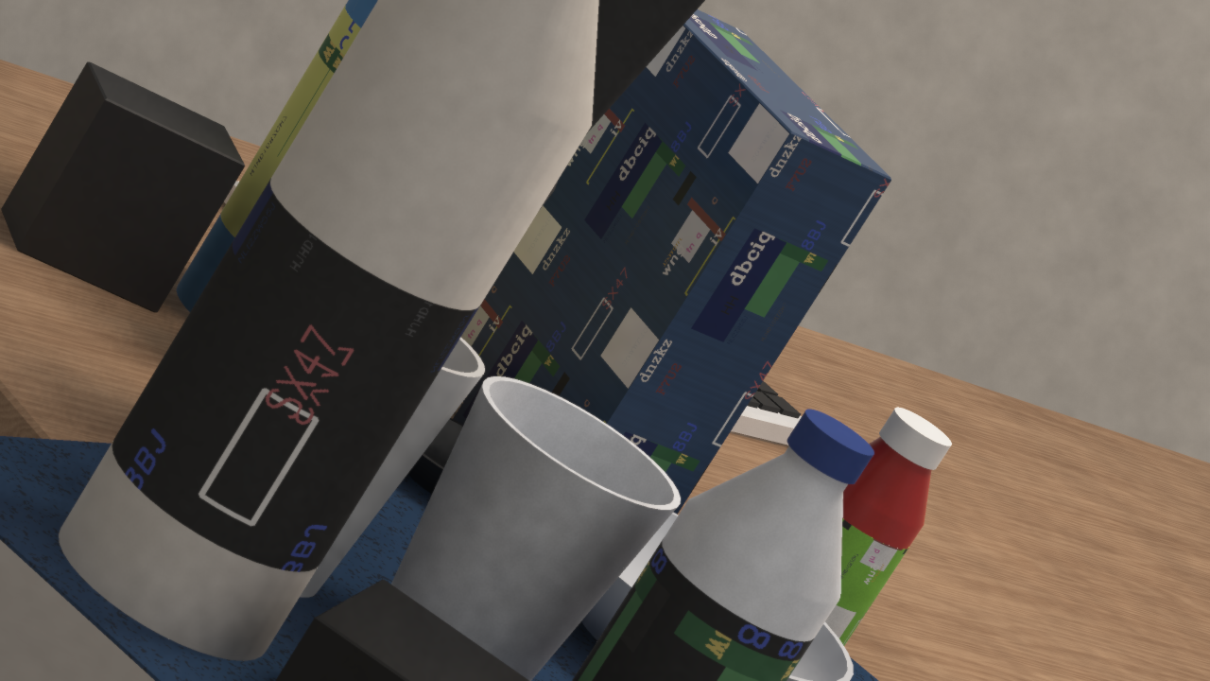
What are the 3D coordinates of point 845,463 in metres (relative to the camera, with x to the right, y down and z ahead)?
(0.088, 0.045, 1.600)

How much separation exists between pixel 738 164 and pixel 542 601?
0.984 feet

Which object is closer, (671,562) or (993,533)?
(671,562)

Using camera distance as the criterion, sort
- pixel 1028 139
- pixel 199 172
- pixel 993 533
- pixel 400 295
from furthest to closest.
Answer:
1. pixel 1028 139
2. pixel 993 533
3. pixel 199 172
4. pixel 400 295

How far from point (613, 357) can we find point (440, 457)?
3.53 inches

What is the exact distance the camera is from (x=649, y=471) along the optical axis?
67.27 inches

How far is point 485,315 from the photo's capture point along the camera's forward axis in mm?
2002

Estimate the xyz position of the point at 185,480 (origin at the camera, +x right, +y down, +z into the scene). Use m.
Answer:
(-0.149, 0.050, 1.553)

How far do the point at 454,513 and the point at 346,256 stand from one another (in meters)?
0.167

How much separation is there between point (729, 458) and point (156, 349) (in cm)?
44.9

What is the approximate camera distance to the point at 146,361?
1837mm

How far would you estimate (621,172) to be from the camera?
1.955 meters

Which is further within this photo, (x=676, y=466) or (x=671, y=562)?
(x=676, y=466)

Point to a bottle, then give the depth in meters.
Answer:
(741,570), 1.592 meters

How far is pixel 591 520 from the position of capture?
5.398ft

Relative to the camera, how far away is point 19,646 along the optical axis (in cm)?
358.7

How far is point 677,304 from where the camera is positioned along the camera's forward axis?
74.45 inches

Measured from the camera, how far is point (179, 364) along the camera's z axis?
156.3cm
